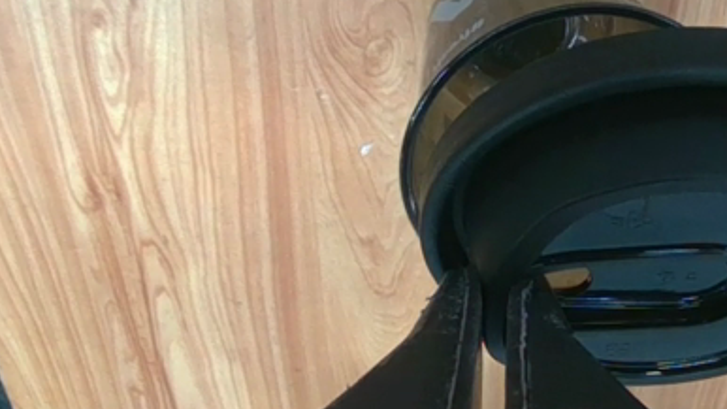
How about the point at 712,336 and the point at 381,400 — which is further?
the point at 712,336

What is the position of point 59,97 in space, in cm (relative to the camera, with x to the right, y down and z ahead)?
(-10.3, -3.7, 29.8)

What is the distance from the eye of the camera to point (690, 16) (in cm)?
27.6

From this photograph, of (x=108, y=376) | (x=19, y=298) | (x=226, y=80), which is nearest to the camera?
(x=226, y=80)

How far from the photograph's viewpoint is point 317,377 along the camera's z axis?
381mm

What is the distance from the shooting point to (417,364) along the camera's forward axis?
0.312 ft

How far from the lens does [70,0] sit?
10.93 inches

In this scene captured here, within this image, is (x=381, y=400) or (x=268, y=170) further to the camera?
(x=268, y=170)

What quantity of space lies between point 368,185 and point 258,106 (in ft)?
0.170

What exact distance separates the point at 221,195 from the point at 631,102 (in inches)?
8.88

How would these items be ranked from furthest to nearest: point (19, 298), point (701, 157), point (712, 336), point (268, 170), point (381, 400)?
point (19, 298) → point (268, 170) → point (712, 336) → point (701, 157) → point (381, 400)

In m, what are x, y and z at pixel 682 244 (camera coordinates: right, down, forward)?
(0.052, 0.006, 0.126)

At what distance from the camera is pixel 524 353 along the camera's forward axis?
98 millimetres

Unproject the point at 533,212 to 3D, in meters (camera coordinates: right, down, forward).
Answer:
(0.026, 0.001, 0.121)

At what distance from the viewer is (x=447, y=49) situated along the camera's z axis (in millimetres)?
207

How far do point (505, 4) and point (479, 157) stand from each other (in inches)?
3.14

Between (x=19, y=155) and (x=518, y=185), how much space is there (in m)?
0.237

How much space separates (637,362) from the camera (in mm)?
152

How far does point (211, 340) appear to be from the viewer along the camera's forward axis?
0.366 m

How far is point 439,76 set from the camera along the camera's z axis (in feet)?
0.609

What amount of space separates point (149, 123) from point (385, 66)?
0.284ft

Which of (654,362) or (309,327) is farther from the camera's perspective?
(309,327)
